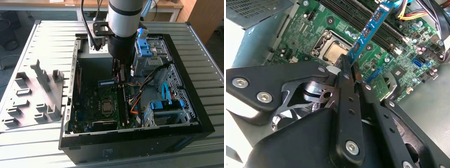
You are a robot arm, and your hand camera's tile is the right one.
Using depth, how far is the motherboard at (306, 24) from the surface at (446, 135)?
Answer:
0.253 metres or so.
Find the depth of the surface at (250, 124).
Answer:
The surface at (250, 124) sits about 0.071 metres away.
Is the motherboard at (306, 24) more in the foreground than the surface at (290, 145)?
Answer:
Nope.
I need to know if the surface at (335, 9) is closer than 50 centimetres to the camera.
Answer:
Yep.
